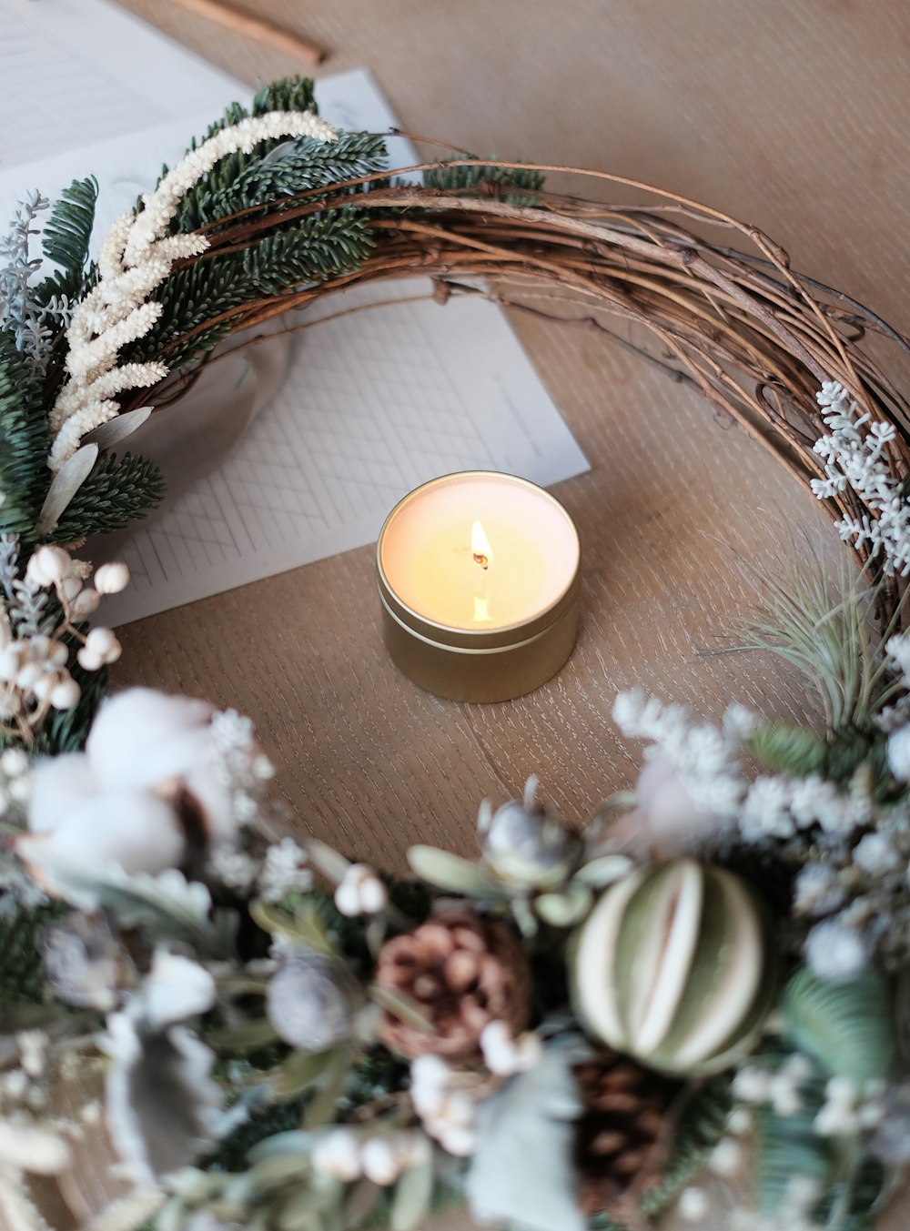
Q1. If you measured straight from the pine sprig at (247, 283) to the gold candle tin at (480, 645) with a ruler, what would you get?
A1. 136 mm

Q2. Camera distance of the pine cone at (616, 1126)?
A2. 403 mm

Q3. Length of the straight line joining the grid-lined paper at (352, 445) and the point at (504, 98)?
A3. 172 mm

